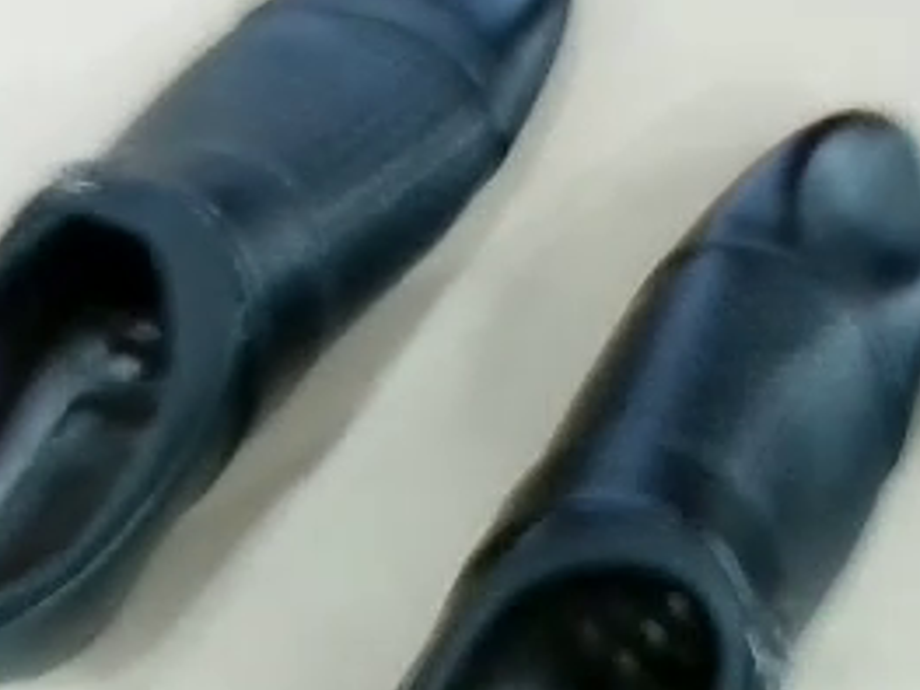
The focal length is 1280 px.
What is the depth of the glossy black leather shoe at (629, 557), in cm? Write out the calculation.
True size ≈ 7.1 cm
Edge pixels: (521, 488), (786, 658)
Apparent size = sqrt((786 - 521)^2 + (658 - 488)^2) = 315 px
Distance = focal length * true size / apparent size = 1280 * 7.1 / 315 = 28.9 cm
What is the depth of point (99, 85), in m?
0.38
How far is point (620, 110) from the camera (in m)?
0.36
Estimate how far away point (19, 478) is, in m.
0.29
